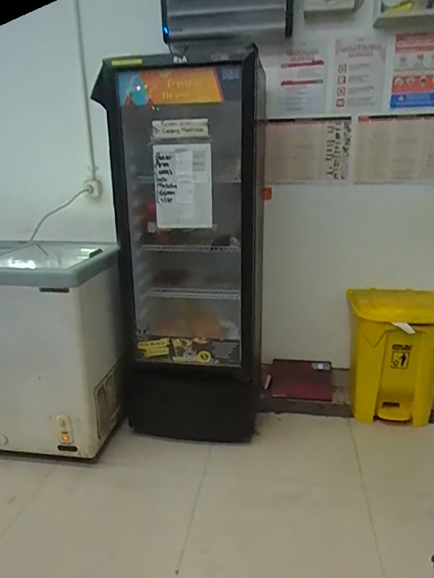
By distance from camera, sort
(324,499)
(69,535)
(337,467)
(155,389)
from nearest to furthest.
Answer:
(69,535) < (324,499) < (337,467) < (155,389)

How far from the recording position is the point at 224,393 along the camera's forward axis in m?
1.914

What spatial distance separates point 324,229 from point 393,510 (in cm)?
125.9

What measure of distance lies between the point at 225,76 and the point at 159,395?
51.48 inches

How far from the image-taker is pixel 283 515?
1.549 metres

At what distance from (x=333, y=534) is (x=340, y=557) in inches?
3.85

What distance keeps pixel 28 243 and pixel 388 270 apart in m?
1.745

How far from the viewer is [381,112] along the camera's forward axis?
1975mm

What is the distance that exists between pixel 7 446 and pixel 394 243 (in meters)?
1.997

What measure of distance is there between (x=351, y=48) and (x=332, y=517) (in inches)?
71.46

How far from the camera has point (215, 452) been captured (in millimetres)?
1910

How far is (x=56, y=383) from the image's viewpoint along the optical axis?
1694 mm

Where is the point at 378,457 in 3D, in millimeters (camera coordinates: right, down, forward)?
(653, 684, 1822)

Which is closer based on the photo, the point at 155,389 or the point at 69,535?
the point at 69,535

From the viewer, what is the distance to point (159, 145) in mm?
1586

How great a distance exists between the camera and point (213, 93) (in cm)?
152.5

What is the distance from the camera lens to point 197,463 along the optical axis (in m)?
1.850

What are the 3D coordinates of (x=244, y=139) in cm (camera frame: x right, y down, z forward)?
(9.5, -51.2, 155.4)

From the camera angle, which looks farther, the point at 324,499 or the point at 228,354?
the point at 228,354

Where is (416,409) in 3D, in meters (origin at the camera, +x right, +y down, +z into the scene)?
(0.905, 0.552, 2.057)

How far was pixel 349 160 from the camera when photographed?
2.082 metres

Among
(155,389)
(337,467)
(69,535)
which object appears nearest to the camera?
(69,535)

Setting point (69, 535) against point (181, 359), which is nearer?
point (69, 535)
